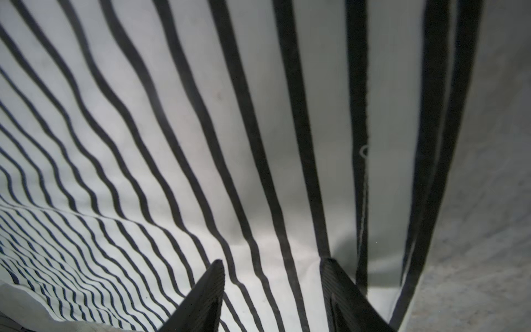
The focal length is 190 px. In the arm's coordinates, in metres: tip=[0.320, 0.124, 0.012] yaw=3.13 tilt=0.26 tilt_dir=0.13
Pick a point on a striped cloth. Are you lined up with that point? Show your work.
Striped cloth: at (242, 132)
Spot straight below the gripper: (274, 254)
Error right in the picture ≈ -0.013 m
Error up in the picture ≈ 0.065 m
Picture right, in the arm's axes = (cos(yaw), sin(yaw)) = (cos(3.13), sin(3.13)) = (-1.000, 0.012)
Picture up, in the arm's axes = (-sin(yaw), cos(yaw)) = (-0.012, -1.000)
Move = error right · picture right + error up · picture up = -0.013 · (-1.000, 0.012) + 0.065 · (-0.012, -1.000) = (0.012, -0.065) m
Target = tip + move = (0.320, 0.124) + (0.012, -0.065) = (0.332, 0.059) m
Distance to move = √(0.012² + (-0.065)²) = 0.066 m
Lined up (within 0.02 m)? 0.066 ≥ 0.02, so no
